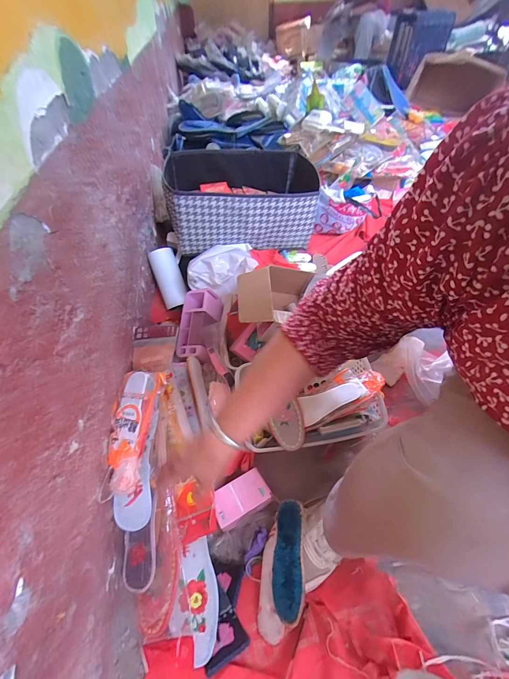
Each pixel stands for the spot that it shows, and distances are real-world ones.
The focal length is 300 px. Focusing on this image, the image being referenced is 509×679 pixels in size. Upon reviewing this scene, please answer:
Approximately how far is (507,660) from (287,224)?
970 mm

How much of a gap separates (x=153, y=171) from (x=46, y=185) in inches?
30.98

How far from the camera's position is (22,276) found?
0.379 metres

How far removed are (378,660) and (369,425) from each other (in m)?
0.343

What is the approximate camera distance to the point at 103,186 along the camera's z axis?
26.80 inches

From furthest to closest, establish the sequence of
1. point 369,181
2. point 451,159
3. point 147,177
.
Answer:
point 369,181, point 147,177, point 451,159

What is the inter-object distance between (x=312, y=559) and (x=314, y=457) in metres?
0.184

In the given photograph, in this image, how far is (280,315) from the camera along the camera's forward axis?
2.286ft

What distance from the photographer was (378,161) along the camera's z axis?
50.22 inches

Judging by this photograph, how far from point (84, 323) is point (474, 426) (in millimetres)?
549

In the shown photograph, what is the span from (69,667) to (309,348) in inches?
19.79

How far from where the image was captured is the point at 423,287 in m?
0.231

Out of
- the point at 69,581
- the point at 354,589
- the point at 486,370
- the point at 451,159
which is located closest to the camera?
the point at 451,159

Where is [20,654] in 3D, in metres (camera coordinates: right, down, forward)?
(-0.239, 0.321, 0.307)

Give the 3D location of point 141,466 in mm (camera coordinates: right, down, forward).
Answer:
(-197, 222, 526)

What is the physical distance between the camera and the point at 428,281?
0.744ft

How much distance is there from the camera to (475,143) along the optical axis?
17.4 centimetres

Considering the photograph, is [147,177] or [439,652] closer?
[439,652]

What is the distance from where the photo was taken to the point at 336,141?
4.529ft

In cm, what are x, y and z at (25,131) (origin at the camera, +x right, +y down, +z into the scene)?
(-33.1, -30.1, 43.4)

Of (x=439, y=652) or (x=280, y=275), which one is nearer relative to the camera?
(x=439, y=652)

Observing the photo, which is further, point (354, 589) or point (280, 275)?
point (280, 275)

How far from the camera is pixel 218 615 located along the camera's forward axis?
487 millimetres
